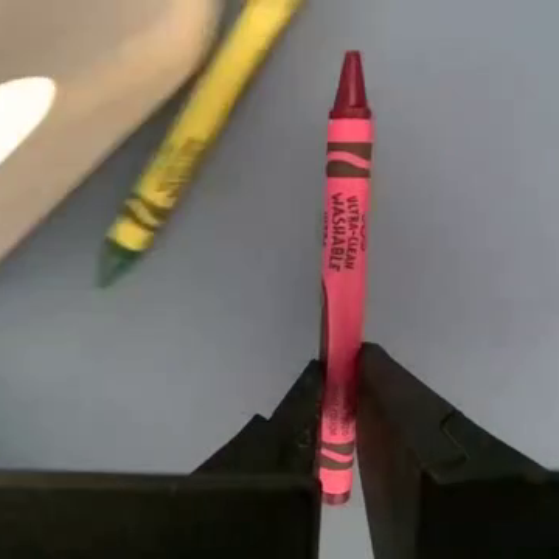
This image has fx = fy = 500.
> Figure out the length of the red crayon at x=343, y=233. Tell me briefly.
close to 0.085m
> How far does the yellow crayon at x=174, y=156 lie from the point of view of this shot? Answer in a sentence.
It's about 0.112m away.
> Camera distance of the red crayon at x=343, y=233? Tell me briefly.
Roughly 0.092m.
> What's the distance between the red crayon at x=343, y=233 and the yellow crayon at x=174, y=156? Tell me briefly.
0.044m
